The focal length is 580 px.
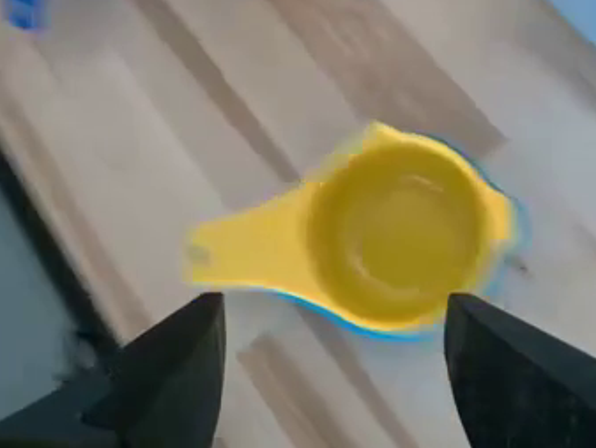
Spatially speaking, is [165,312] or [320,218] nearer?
[320,218]

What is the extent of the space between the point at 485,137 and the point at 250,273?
129mm

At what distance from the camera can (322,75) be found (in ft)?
0.998

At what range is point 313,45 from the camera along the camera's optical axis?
0.307 m

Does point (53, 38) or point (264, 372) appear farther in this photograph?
point (53, 38)

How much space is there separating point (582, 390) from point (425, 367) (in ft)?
0.698

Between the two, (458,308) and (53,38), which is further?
(53,38)

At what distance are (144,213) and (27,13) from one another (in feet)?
0.474

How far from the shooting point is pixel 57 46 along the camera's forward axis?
360mm

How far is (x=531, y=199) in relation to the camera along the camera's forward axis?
0.877 ft

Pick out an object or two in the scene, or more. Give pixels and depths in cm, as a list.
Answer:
- yellow cup (400, 236): 26.2 cm

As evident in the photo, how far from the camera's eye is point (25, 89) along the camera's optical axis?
0.364 m

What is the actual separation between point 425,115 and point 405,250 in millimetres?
71

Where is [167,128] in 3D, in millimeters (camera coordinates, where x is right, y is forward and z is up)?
(-75, 330, 55)

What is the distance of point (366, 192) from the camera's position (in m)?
0.254

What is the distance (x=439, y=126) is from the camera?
0.930 feet

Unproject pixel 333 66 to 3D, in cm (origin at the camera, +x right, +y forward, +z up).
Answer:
(1.8, 30.3, 8.3)

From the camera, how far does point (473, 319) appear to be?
0.308 ft
